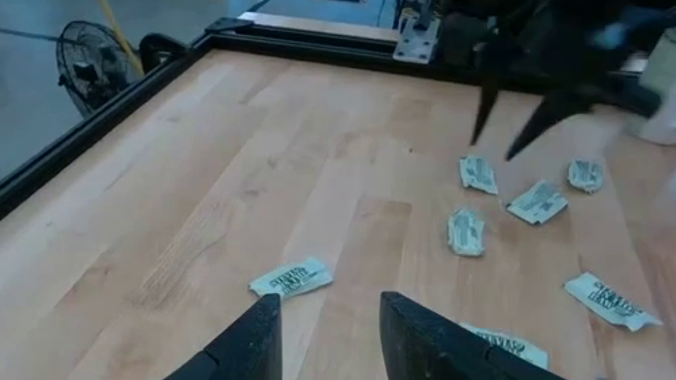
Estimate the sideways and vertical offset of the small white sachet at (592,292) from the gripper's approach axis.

right: 22.3 centimetres; down: 10.1 centimetres

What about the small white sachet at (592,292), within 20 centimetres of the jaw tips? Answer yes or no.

no

